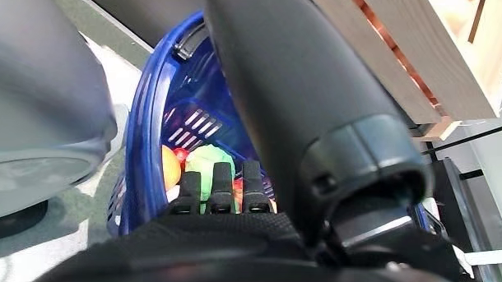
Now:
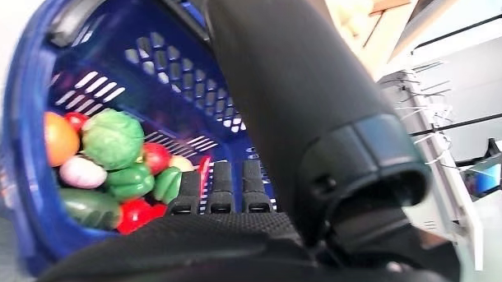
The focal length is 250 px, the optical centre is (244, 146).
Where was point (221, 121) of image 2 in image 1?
hidden
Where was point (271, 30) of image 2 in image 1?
moved
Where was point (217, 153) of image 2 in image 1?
hidden
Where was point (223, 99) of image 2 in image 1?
hidden
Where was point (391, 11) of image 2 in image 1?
out of view
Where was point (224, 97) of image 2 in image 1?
hidden
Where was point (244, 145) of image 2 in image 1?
hidden
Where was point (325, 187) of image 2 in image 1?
on the gripper
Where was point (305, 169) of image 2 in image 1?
on the gripper
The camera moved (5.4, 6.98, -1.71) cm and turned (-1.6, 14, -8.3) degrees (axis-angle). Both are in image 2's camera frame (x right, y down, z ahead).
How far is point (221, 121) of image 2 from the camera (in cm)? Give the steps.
In image 1: hidden, so can't triangulate
Depth by eye ~ 49.5 cm
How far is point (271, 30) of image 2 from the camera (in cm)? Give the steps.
In image 1: it moved, so can't triangulate
Depth by eye ~ 6.6 cm
